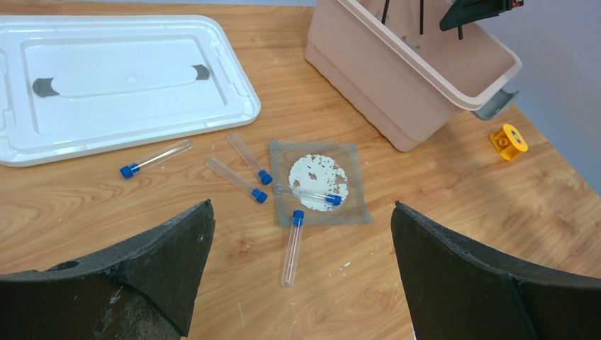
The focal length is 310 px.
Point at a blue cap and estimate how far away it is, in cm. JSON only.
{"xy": [266, 177], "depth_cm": 37.7}
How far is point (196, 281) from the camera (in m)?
0.12
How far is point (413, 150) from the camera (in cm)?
50.2
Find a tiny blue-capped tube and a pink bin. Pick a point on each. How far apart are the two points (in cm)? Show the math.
Tiny blue-capped tube: at (220, 168), depth ≈ 37.1 cm
Pink bin: at (412, 78), depth ≈ 39.0 cm
Difference in the image plane ≈ 26.6 cm
Depth difference = 39.0 − 37.1 = 1.9 cm
Total distance = √(difference in the image plane² + depth difference²) = √(26.6² + 1.9²) = 26.7 cm
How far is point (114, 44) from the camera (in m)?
0.42
